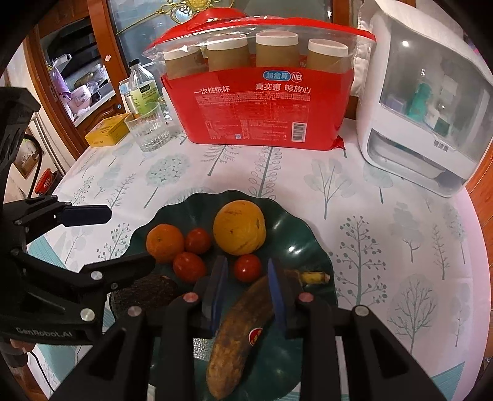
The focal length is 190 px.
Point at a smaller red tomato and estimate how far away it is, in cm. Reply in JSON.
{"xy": [247, 265], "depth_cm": 17.3}
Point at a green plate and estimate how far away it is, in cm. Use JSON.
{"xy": [273, 369], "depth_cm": 12.3}
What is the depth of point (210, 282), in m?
0.092
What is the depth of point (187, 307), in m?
0.072
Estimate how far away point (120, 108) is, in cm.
112.9
